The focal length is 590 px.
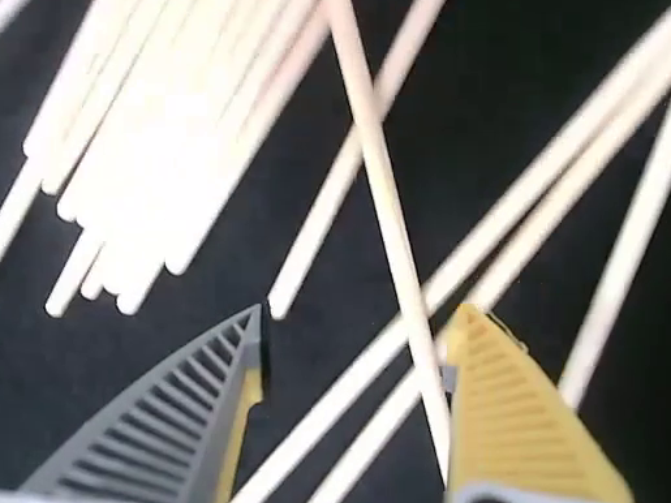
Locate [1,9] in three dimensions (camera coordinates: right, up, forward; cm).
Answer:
(-8.1, 5.9, 13.8)

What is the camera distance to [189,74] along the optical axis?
14.5cm

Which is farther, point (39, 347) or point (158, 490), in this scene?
point (39, 347)

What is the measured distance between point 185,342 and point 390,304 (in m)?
0.057

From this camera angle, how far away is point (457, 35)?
14.0 cm

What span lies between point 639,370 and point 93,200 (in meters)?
0.146

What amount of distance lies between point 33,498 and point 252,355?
0.051 meters

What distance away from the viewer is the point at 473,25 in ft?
0.458

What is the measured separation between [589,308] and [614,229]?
20mm

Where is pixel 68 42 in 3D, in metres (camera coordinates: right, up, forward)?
(-0.068, 0.053, 0.146)

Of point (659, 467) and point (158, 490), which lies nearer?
point (158, 490)

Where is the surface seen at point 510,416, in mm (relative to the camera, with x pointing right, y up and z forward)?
(28, -26, 98)

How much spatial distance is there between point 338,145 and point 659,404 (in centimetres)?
10.4

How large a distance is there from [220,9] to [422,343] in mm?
97

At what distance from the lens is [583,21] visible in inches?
5.43

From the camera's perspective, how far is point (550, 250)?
5.88 inches

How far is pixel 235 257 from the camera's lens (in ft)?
0.511

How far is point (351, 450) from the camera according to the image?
165mm

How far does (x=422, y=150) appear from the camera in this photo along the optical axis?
0.480 feet

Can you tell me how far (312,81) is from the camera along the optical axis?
0.145m

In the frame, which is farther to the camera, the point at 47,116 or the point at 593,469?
the point at 47,116
